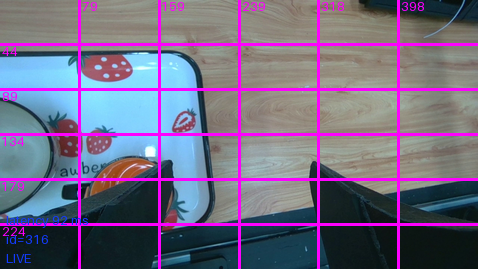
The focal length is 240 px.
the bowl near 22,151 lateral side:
left
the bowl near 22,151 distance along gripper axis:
10 cm
